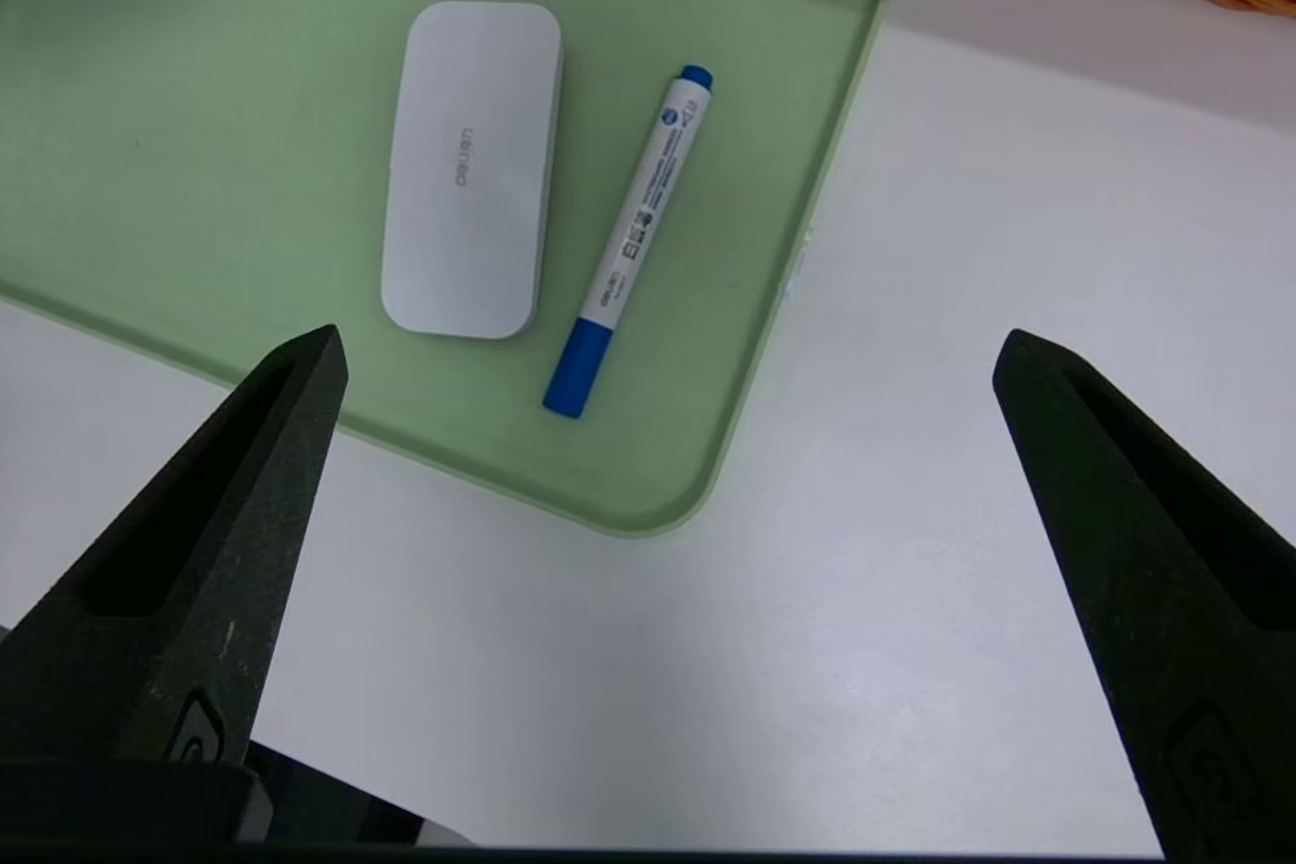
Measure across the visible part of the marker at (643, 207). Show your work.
Real span ≈ 14.5 cm
Endpoints: (560, 413), (701, 67)
Span in pixels = sqrt((701 - 560)^2 + (413 - 67)^2) = 374 px
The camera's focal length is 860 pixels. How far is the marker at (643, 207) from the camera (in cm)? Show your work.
Distance from the camera = focal length * real span / span in pixels = 860 * 14.5 / 374 = 33.3 cm
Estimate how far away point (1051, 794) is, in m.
0.320
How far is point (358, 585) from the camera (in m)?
0.361
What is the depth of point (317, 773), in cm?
36.5
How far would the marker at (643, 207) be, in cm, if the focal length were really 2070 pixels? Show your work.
Distance from the camera = focal length * real span / span in pixels = 2070 * 14.5 / 374 = 80.3 cm
